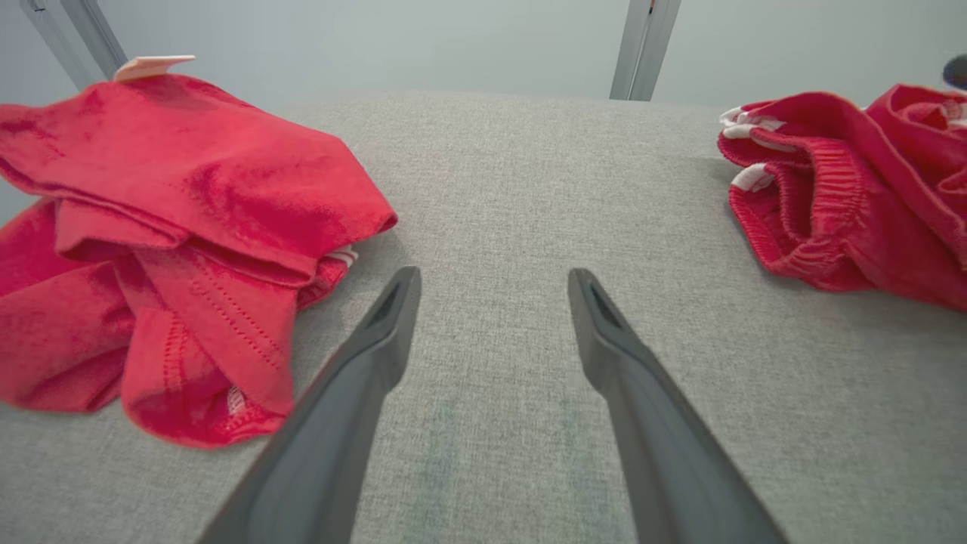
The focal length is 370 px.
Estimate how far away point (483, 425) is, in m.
0.142
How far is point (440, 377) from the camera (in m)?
0.154
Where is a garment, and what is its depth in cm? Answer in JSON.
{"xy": [846, 196], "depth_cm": 15.0}
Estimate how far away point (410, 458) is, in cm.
13.6
